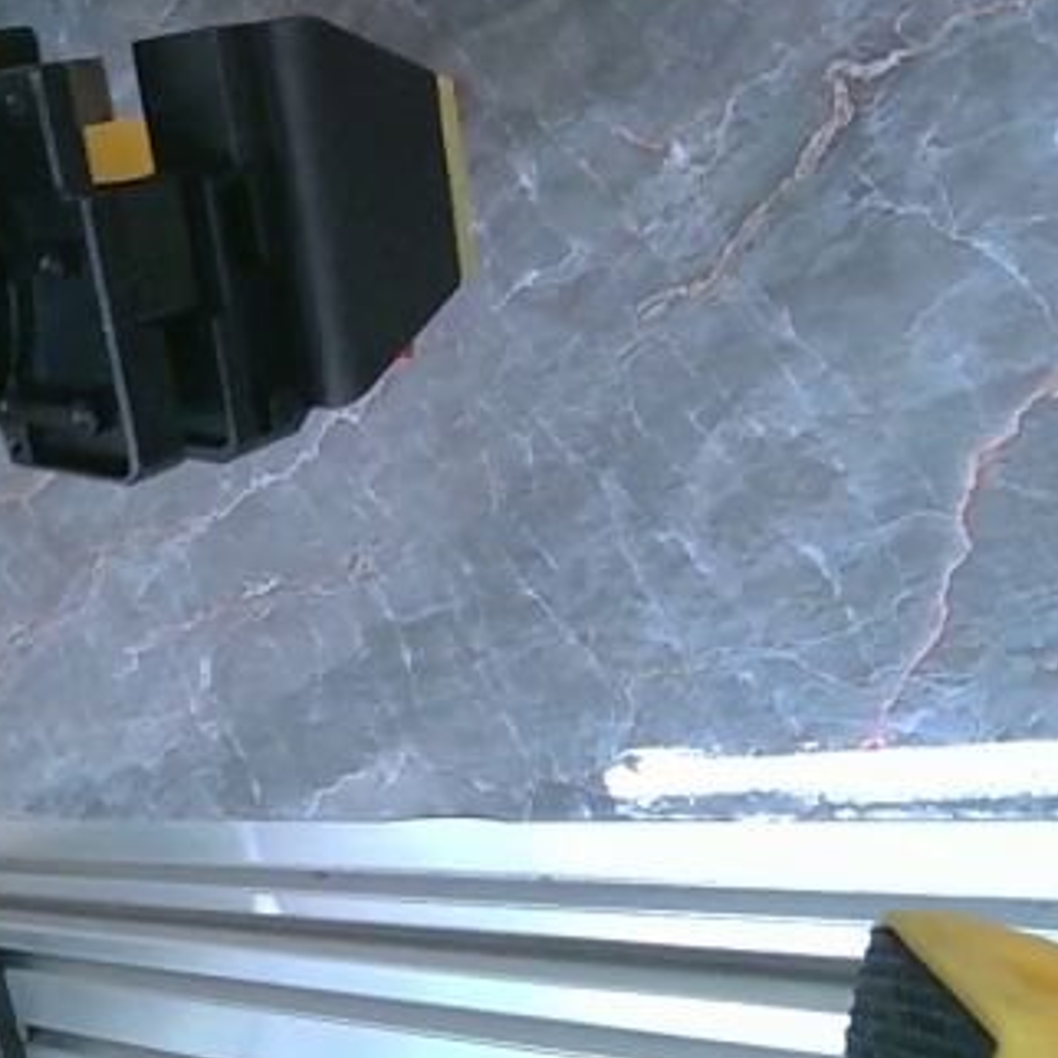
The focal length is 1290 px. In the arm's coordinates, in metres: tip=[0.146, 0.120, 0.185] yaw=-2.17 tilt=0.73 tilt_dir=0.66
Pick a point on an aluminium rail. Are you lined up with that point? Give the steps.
Aluminium rail: pixel (639, 918)
Where the gripper would land if lowered vertically: (1041, 490)
Error right in the image ≈ -0.073 m
Error up in the image ≈ -0.115 m
Image right, in the arm's axes = (cos(yaw), sin(yaw)) = (cos(-2.17), sin(-2.17)) = (-0.564, -0.826)
Image up, in the arm's axes = (-sin(yaw), cos(yaw)) = (0.826, -0.564)
Move = error right · image right + error up · image up = -0.073 · (-0.564, -0.826) + (-0.115) · (0.826, -0.564) = (-0.054, 0.125) m
Goal = tip + move = (0.146, 0.120) + (-0.054, 0.125) = (0.092, 0.245) m
Distance to move = √((-0.054)² + 0.125²) = 0.136 m
Lined up (within 0.02 m)? 0.136 ≥ 0.02, so no
